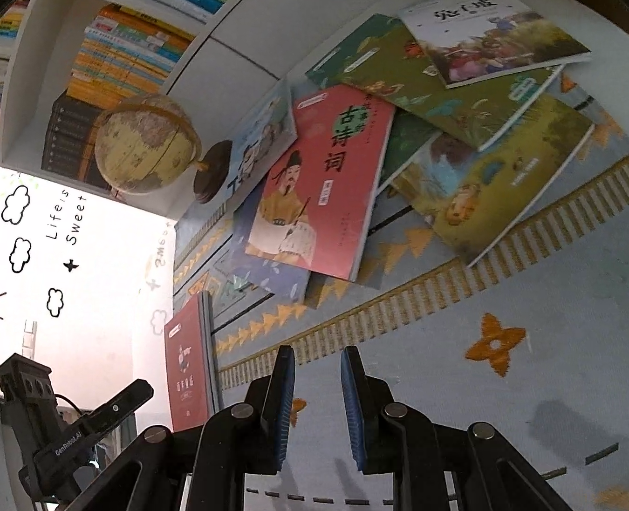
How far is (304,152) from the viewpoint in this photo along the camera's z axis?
312 mm

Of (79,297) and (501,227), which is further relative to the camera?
(79,297)

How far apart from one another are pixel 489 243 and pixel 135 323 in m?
0.943

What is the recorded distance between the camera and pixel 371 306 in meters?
0.228

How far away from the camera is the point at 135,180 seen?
0.397 meters

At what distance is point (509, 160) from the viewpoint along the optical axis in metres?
0.169

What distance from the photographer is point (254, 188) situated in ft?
1.252

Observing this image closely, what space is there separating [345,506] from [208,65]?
67.1 cm

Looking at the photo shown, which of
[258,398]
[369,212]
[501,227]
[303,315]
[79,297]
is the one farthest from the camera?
[79,297]

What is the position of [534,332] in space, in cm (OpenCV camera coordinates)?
(13.7, 4.4, 13.5)

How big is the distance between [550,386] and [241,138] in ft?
1.802

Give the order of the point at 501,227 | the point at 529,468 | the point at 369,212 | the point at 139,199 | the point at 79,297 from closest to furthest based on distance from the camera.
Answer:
1. the point at 529,468
2. the point at 501,227
3. the point at 369,212
4. the point at 139,199
5. the point at 79,297

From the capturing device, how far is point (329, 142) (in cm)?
28.8

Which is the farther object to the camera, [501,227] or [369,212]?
[369,212]

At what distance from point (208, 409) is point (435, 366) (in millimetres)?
311

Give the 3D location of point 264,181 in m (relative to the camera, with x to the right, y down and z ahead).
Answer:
(-0.065, -0.098, 0.368)

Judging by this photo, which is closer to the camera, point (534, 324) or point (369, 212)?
point (534, 324)

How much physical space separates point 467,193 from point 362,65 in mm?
208

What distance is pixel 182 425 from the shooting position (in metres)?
0.379

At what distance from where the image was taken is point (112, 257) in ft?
4.653

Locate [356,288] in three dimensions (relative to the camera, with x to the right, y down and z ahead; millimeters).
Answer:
(36, 28, 243)

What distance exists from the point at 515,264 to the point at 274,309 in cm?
24.1

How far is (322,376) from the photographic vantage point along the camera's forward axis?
0.241m
